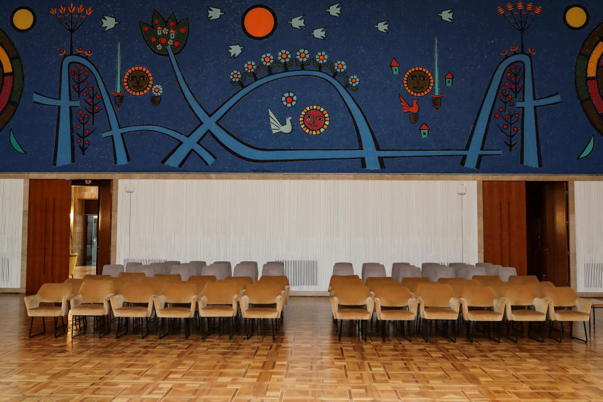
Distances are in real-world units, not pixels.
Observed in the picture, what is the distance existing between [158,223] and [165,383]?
29.1 ft

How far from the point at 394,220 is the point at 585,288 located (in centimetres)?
566

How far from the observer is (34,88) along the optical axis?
13961mm

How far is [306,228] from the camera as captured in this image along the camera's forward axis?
13570 millimetres

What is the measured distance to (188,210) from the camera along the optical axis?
45.1 ft

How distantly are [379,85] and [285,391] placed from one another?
10.5 m

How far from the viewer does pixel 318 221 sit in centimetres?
1357

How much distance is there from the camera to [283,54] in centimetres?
1396

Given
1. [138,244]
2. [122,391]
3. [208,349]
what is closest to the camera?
[122,391]

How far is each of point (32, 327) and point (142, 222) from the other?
5848 millimetres

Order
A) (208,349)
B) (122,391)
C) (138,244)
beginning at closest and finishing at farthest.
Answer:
1. (122,391)
2. (208,349)
3. (138,244)

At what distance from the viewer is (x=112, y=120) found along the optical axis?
1395 centimetres

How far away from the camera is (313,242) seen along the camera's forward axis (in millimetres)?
13539

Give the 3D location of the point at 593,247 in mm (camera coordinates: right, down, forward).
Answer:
(8221, 1298, 13695)

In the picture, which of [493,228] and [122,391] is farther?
[493,228]

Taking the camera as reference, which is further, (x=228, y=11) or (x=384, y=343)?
(x=228, y=11)

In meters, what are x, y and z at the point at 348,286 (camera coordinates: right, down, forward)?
(0.78, 1.39, 7.96)

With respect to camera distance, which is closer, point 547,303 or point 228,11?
point 547,303

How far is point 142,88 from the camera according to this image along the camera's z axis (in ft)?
45.9

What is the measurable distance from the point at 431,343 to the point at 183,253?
8270 mm

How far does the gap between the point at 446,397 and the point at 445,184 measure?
31.1 feet

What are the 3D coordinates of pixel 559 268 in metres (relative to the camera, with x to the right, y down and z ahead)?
(7.56, 1.98, 14.28)

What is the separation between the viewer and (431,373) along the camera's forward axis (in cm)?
574
